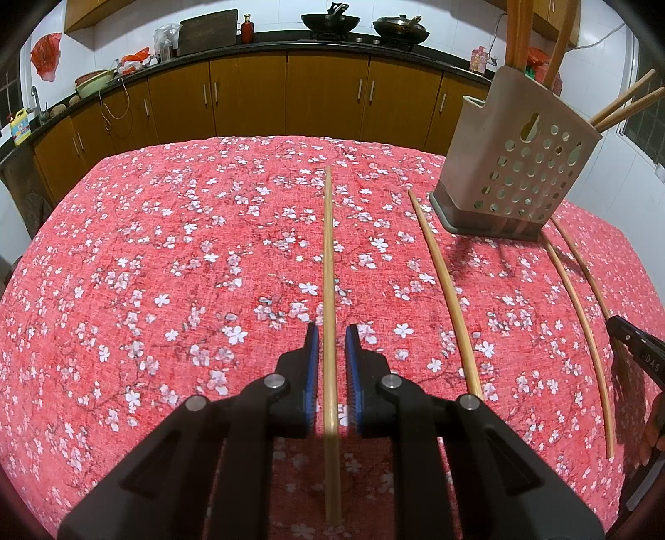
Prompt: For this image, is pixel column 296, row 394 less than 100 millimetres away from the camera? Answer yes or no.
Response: Yes

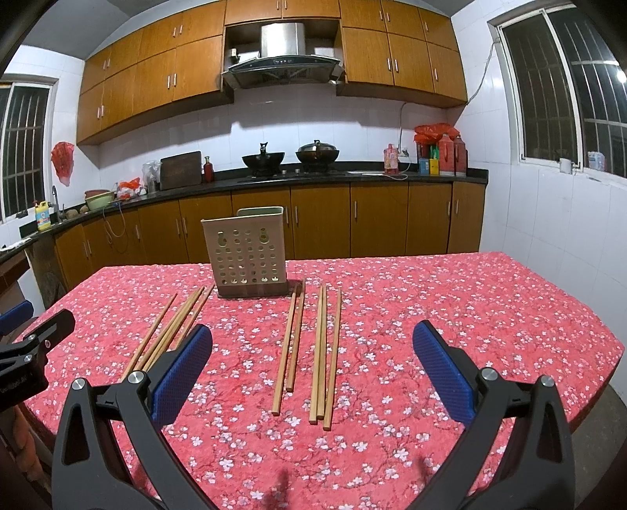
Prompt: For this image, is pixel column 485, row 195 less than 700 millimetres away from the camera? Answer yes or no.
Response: No

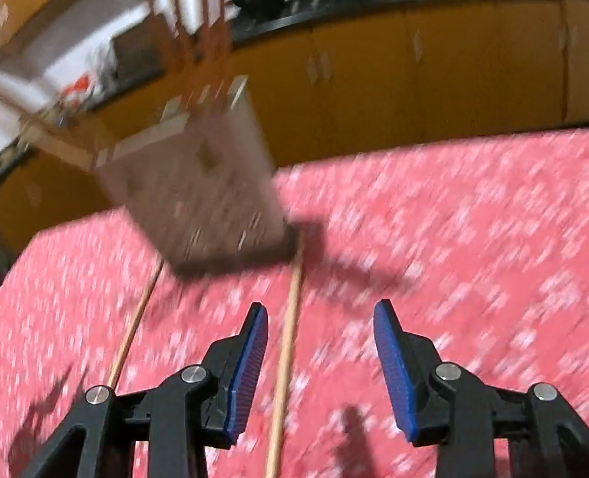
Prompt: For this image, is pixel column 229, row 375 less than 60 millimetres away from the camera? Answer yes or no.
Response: No

